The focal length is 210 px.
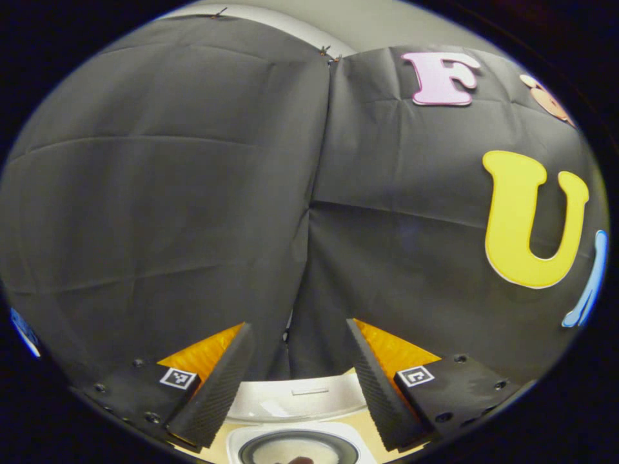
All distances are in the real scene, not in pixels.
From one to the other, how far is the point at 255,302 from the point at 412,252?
0.490 m

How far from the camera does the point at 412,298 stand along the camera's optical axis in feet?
1.573

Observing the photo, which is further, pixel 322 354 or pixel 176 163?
pixel 322 354

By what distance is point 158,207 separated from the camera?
0.383 meters

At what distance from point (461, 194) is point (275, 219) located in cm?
52.2

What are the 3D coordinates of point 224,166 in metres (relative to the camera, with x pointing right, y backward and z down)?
(-0.221, -0.486, -0.198)

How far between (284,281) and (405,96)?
79.3 centimetres

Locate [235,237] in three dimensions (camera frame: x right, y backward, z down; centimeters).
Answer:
(-20.3, -53.4, 1.6)

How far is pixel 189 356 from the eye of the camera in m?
0.080

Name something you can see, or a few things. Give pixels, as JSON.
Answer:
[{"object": "white rice cooker", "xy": [299, 444]}]

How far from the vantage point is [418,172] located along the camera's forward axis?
0.456m

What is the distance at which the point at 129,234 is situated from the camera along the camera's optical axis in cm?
33.7

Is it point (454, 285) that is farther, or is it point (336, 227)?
point (336, 227)

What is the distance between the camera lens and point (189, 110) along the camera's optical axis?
0.382m

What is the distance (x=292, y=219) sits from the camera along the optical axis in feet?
2.160

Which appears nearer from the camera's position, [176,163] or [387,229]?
[176,163]

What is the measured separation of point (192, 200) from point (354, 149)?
0.495 m

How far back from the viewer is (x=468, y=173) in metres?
0.361
